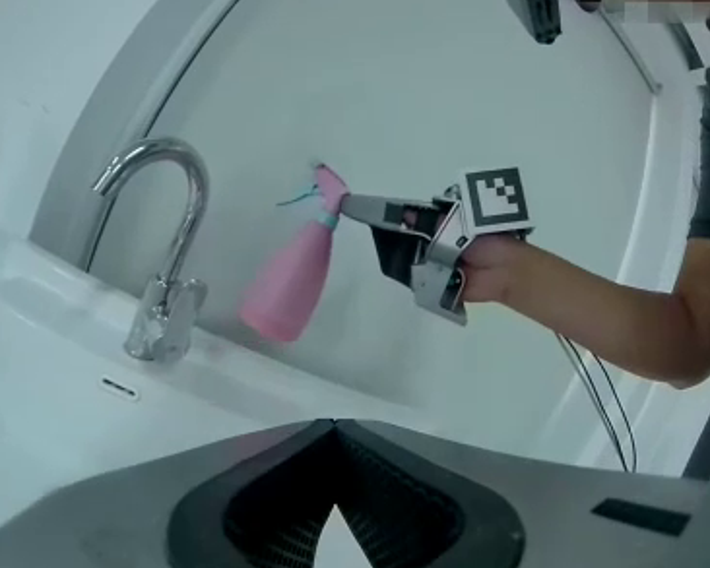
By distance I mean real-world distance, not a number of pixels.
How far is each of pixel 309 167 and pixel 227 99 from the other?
0.744 ft

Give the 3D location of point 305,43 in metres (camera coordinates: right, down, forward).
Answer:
(-0.099, -0.536, 0.534)

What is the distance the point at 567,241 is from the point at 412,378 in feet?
2.15

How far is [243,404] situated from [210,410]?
4.8 centimetres

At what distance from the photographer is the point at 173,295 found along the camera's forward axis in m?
0.28

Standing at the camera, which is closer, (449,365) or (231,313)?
(231,313)

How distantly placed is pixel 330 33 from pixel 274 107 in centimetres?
23.3

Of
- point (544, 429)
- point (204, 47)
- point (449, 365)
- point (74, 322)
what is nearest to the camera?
point (74, 322)

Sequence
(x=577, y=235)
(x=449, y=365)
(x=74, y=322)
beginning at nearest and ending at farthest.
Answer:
(x=74, y=322)
(x=449, y=365)
(x=577, y=235)

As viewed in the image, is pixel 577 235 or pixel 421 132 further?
pixel 577 235

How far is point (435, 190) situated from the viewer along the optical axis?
26.46 inches

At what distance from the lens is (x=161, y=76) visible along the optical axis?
0.43m

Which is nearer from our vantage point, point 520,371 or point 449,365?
point 449,365

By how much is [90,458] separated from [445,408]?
2.629ft

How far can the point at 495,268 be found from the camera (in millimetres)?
271

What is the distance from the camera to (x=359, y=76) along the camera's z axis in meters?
0.58

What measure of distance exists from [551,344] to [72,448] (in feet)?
3.87

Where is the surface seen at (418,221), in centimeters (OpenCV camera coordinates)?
(6.5, -6.4, 29.6)

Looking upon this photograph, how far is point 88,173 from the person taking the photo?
1.253 ft

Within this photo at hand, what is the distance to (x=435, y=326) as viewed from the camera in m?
0.73

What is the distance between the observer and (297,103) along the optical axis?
553mm

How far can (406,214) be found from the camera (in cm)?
29.8

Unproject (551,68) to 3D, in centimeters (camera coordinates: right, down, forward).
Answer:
(65.1, -68.7, 73.3)
